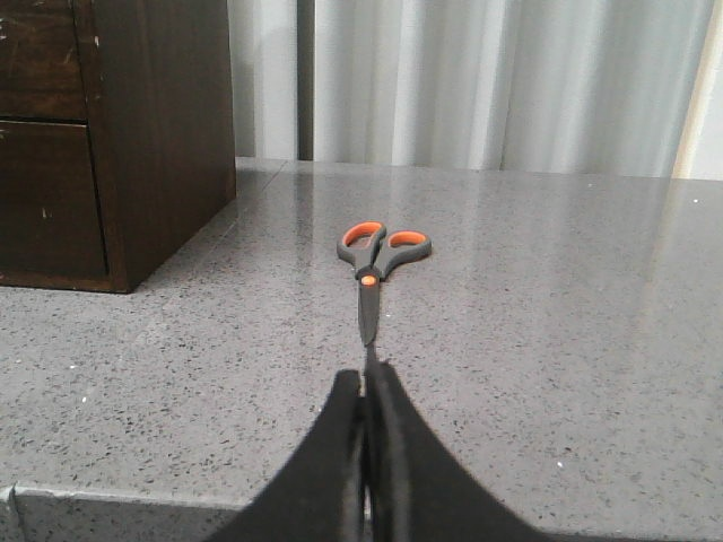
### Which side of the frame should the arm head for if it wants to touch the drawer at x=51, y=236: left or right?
left

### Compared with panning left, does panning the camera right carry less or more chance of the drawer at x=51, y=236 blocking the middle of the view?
less

